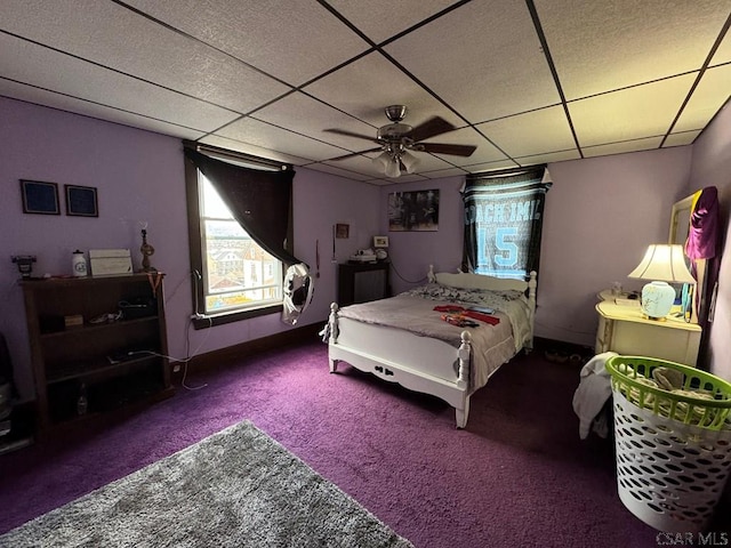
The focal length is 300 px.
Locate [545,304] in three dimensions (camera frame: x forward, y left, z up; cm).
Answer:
(389, -235, -39)

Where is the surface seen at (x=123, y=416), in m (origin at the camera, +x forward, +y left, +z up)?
(2.41, 1.95, -1.15)

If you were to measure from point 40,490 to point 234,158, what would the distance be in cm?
308

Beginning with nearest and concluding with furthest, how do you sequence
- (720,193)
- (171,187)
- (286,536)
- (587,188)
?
(286,536) → (720,193) → (171,187) → (587,188)

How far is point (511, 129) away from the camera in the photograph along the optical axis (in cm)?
260

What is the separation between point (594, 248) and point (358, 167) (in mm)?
3054

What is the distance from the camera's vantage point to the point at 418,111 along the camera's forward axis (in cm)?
222

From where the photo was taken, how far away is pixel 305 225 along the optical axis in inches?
165

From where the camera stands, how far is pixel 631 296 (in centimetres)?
302

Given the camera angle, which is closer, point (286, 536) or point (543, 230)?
point (286, 536)

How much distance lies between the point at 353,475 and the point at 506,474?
0.96 meters

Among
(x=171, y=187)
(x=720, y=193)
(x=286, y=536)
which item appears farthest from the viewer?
(x=171, y=187)

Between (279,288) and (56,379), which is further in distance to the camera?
(279,288)

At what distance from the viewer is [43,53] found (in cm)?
157

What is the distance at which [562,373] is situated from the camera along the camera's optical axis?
321 cm

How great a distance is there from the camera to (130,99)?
6.93ft

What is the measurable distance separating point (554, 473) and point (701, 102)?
2683 mm

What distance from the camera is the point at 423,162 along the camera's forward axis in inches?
146

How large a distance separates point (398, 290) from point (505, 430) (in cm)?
320

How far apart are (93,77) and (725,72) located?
3687 mm

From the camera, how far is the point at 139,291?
9.11ft

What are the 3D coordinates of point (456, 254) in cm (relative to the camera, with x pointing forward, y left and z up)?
(459, -140, 31)

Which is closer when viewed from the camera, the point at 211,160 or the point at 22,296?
the point at 22,296
